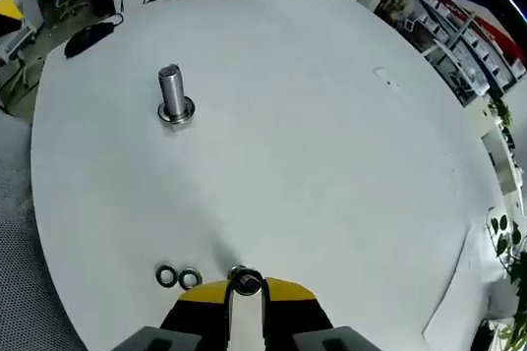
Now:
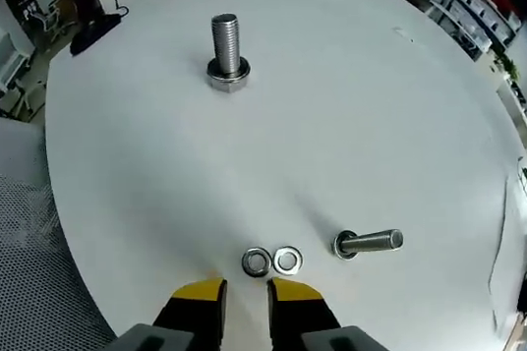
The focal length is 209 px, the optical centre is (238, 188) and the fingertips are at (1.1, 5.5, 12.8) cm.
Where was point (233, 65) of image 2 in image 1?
[179, 109]
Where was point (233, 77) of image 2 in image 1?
[179, 118]
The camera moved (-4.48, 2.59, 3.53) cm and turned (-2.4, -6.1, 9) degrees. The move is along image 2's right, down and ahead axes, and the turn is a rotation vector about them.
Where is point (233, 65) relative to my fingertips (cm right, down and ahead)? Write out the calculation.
In image 1: (179, 109)
Lens distortion: too large to triangulate
Depth by eye ≈ 14.8 cm
Right of the camera ≈ -0.4 cm
Down from the camera ≈ -10.0 cm
Offset = (right, down, depth) - fingertips = (-0.4, -10.0, 14.8) - (1.1, 5.5, 12.8) = (-1.5, -15.5, 2.0) cm
Between the fingers? no
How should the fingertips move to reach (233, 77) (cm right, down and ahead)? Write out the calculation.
In image 1: (179, 118)
Lens distortion: too large to triangulate
Depth by eye ≈ 15.5 cm
Right of the camera ≈ -0.4 cm
Down from the camera ≈ -9.3 cm
Offset = (right, down, depth) - fingertips = (-0.4, -9.3, 15.5) - (1.1, 5.5, 12.8) = (-1.5, -14.8, 2.7) cm
Between the fingers? no
